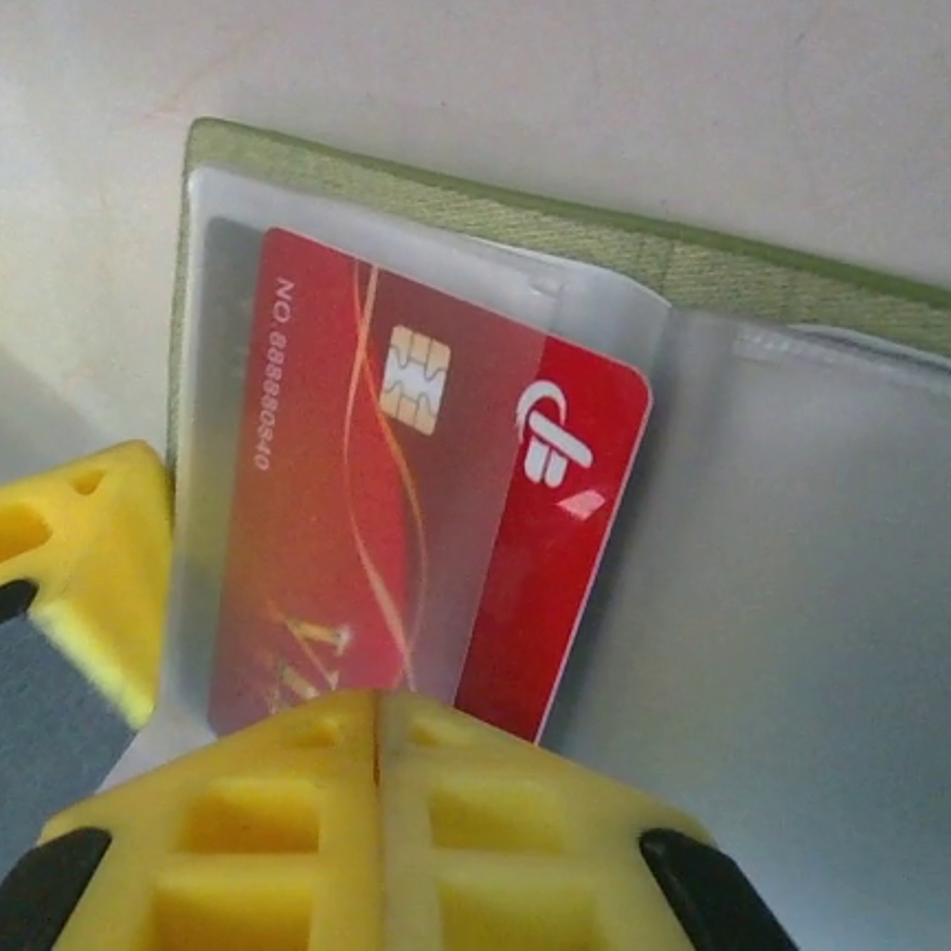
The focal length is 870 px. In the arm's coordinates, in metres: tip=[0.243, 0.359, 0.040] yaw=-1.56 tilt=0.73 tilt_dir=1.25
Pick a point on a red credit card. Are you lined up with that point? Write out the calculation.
Red credit card: pixel (367, 512)
Spot straight below the gripper: (482, 658)
Offset right in the image ≈ -0.019 m
Offset up in the image ≈ 0.015 m
Image right, in the arm's axes = (cos(yaw), sin(yaw)) = (cos(-1.56), sin(-1.56)) = (0.011, -1.000)
Image up, in the arm's axes = (-sin(yaw), cos(yaw)) = (1.000, 0.011)
Move = offset right × image right + offset up × image up = -0.019 × (0.011, -1.000) + 0.015 × (1.000, 0.011) = (0.015, 0.019) m
Target = tip + move = (0.243, 0.359) + (0.015, 0.019) = (0.258, 0.378) m
Length of the move = √(0.015² + 0.019²) = 0.024 m
Lined up (within 0.02 m)? 0.024 ≥ 0.02, so no
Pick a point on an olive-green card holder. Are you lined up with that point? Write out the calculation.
Olive-green card holder: pixel (587, 238)
Spot straight below the gripper: (482, 658)
Offset right in the image ≈ 0.009 m
Offset up in the image ≈ 0.053 m
Image right, in the arm's axes = (cos(yaw), sin(yaw)) = (cos(-1.56), sin(-1.56)) = (0.011, -1.000)
Image up, in the arm's axes = (-sin(yaw), cos(yaw)) = (1.000, 0.011)
Move = offset right × image right + offset up × image up = 0.009 × (0.011, -1.000) + 0.053 × (1.000, 0.011) = (0.053, -0.008) m
Target = tip + move = (0.243, 0.359) + (0.053, -0.008) = (0.296, 0.351) m
Length of the move = √(0.053² + (-0.008)²) = 0.054 m
Lined up (within 0.02 m)? 0.054 ≥ 0.02, so no
